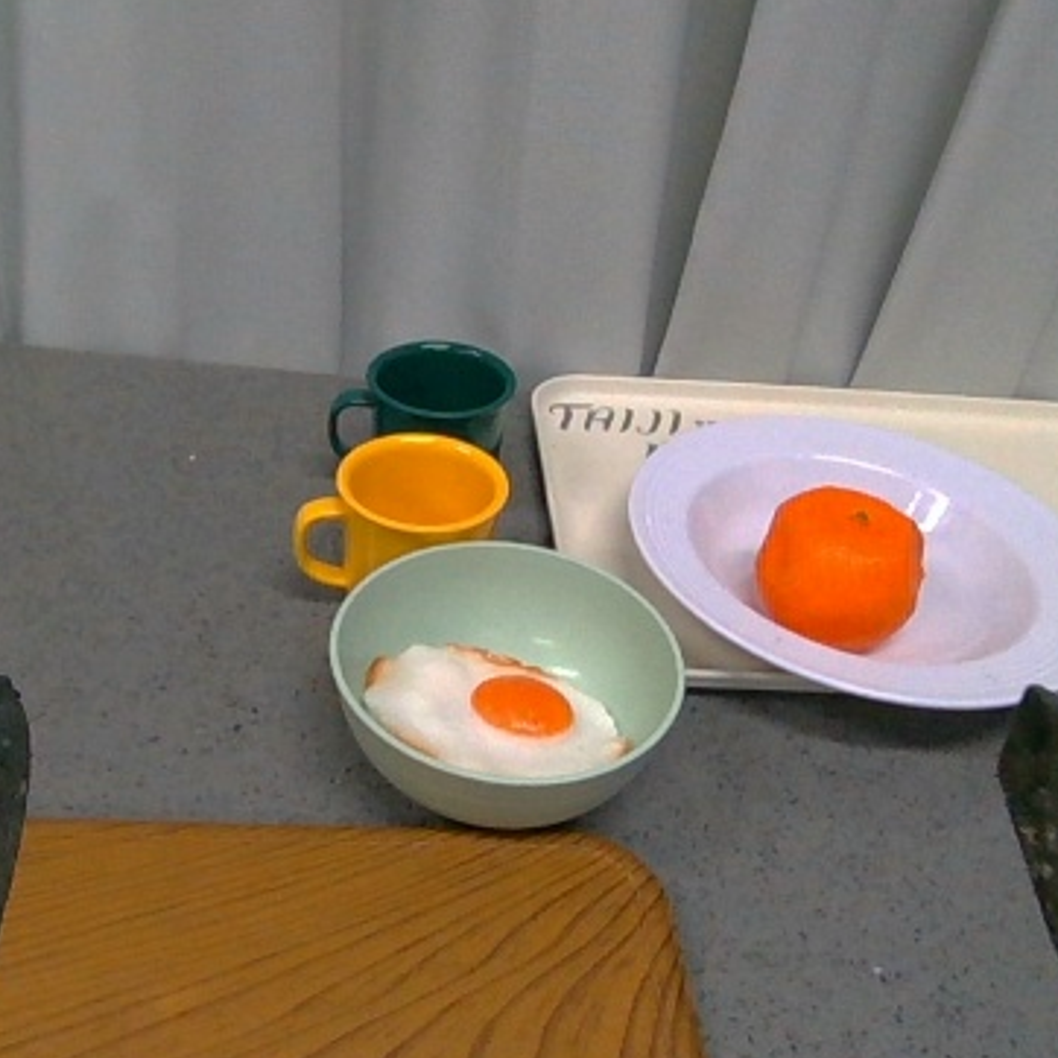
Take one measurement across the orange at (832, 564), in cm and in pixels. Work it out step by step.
True size: about 7.0 cm
Edges: (765, 542), (920, 594)
Apparent size = sqrt((920 - 765)^2 + (594 - 542)^2) = 163 px
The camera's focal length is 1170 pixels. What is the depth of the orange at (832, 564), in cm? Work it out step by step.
Distance = focal length * true size / apparent size = 1170 * 7.0 / 163 = 50.2 cm
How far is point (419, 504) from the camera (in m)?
0.546
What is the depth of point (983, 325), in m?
0.690
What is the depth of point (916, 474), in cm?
62.8
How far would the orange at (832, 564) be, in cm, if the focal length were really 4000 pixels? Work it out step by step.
Distance = focal length * true size / apparent size = 4000 * 7.0 / 163 = 171.8 cm
